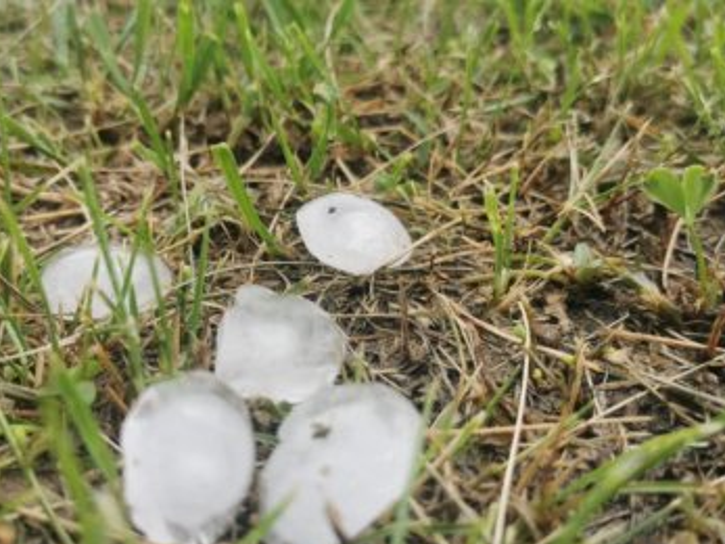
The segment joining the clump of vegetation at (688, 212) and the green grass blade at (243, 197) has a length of 7.9 centimetres.
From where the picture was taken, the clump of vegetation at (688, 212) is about 29.4 centimetres away.
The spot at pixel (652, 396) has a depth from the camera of 27.9 centimetres.
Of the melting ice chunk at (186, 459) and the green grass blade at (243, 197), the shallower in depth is the melting ice chunk.
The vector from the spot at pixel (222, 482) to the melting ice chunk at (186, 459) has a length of 0.6 centimetres.
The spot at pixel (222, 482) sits 24.6 centimetres from the camera.
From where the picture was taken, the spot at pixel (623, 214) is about 31.5 centimetres away.
